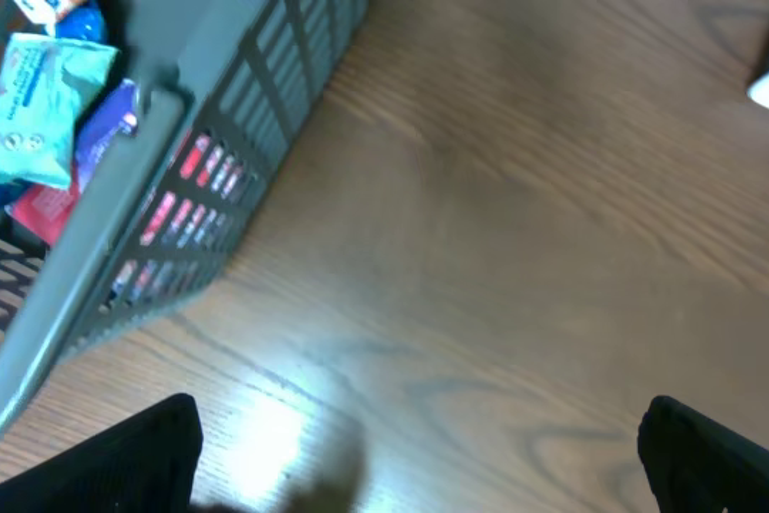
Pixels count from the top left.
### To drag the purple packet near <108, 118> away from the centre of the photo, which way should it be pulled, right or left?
left

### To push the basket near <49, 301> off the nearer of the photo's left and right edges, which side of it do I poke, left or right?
right

